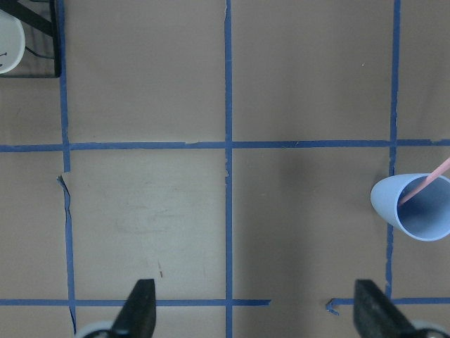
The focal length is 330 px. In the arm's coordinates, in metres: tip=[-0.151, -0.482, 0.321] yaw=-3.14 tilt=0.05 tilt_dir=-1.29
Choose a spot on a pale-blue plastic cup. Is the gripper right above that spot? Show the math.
Pale-blue plastic cup: at (422, 217)
Going straight down, the gripper lands at: (238, 195)
Gap right in the picture ≈ 0.242 m
Gap up in the picture ≈ -0.024 m
Picture right, in the arm's axes = (cos(yaw), sin(yaw)) = (cos(-3.14), sin(-3.14)) = (-1.000, -0.002)
Picture up, in the arm's axes = (-sin(yaw), cos(yaw)) = (0.002, -1.000)
Move = gap right · picture right + gap up · picture up = 0.242 · (-1.000, -0.002) + (-0.024) · (0.002, -1.000) = (-0.242, 0.024) m
Target = tip + move = (-0.151, -0.482) + (-0.242, 0.024) = (-0.393, -0.458) m
Length of the move = √((-0.242)² + 0.024²) = 0.243 m
Lined up (within 0.02 m)? 0.243 ≥ 0.02, so no
